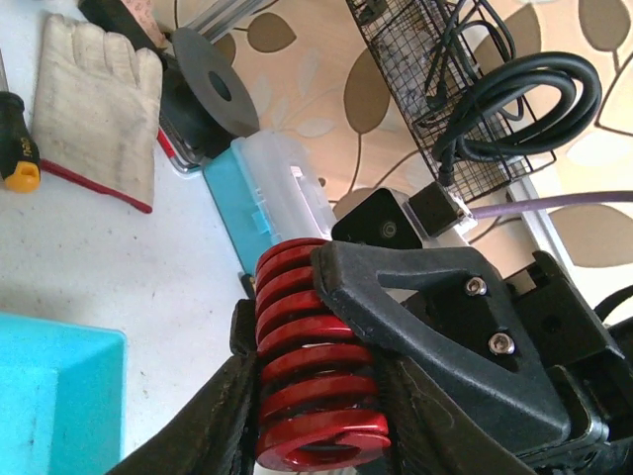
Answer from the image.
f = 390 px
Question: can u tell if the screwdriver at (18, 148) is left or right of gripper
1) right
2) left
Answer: 2)

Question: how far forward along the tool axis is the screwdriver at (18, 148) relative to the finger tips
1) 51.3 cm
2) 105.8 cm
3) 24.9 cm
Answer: 3)

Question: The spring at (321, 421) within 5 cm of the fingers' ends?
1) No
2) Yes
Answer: 2)

